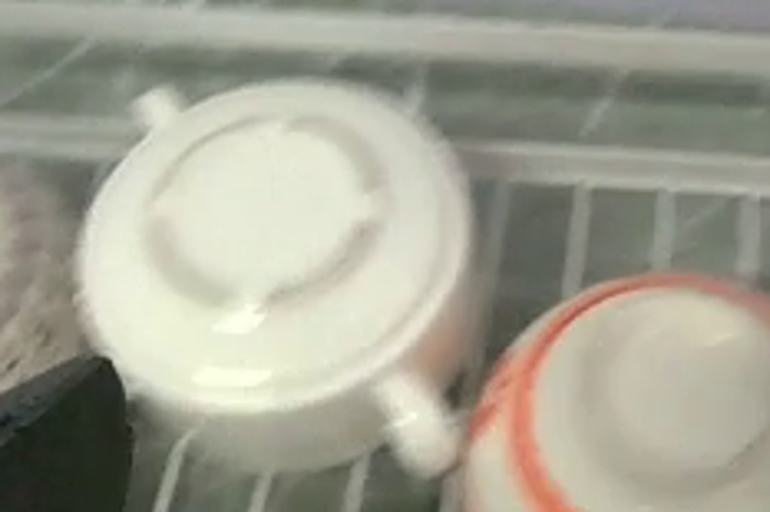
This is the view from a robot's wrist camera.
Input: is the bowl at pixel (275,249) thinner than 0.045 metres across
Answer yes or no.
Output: no
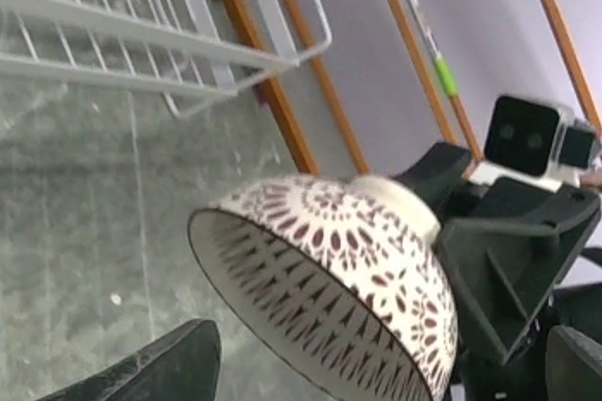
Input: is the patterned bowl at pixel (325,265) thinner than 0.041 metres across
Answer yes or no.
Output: no
